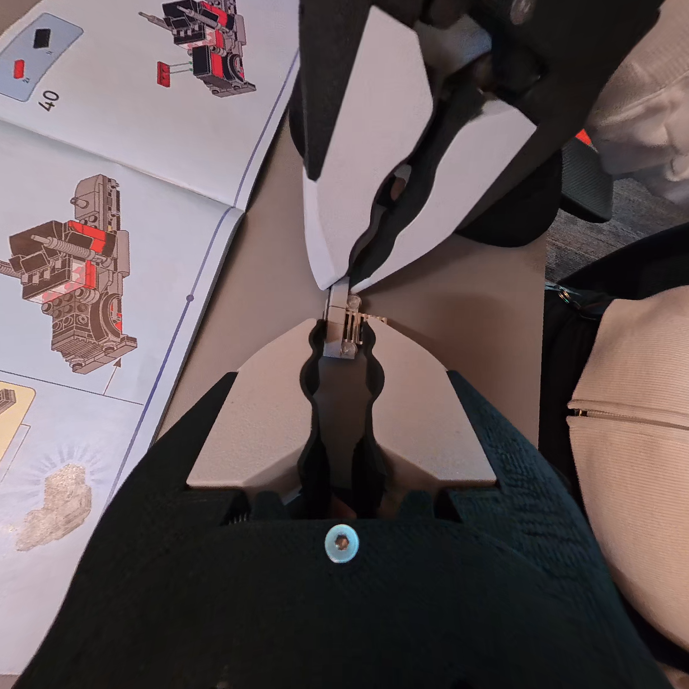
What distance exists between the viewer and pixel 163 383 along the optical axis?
0.126m

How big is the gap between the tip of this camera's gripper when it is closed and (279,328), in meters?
0.032

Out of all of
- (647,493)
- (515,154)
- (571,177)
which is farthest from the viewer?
(571,177)

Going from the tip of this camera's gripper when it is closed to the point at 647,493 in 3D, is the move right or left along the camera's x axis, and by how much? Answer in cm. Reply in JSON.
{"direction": "right", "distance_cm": 18.9}

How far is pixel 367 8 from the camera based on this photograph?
0.212ft

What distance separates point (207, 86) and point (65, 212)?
10.2 cm

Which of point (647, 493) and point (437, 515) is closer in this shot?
point (437, 515)

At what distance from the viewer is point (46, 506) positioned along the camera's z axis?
0.109 meters

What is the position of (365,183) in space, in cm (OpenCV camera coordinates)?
(0.7, -5.3, 9.6)

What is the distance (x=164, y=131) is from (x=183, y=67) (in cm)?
4.4

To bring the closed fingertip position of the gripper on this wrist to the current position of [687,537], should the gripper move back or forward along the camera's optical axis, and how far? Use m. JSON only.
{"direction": "forward", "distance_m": 0.026}

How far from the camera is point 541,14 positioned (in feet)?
0.229

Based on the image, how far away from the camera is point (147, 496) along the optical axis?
6.0cm

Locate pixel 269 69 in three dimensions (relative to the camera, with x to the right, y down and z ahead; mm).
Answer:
(-45, -165, 174)

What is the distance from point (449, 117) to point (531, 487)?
106mm

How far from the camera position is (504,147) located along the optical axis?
0.315ft

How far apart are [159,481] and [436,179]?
119 mm

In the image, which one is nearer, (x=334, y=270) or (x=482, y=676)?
(x=482, y=676)

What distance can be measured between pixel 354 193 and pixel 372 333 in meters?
0.050

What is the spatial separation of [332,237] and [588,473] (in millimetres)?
240

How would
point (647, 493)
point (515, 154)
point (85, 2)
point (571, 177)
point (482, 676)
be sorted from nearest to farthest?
point (482, 676) < point (515, 154) < point (85, 2) < point (647, 493) < point (571, 177)

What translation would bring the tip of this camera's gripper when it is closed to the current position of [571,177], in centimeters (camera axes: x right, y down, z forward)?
(27.2, -19.1, 20.2)

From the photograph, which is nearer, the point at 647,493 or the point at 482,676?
the point at 482,676

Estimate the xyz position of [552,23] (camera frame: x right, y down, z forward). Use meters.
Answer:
(0.051, -0.079, 0.071)

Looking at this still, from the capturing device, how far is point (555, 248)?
1200 millimetres

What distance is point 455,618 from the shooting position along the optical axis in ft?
0.135

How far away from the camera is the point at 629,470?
7.36 inches
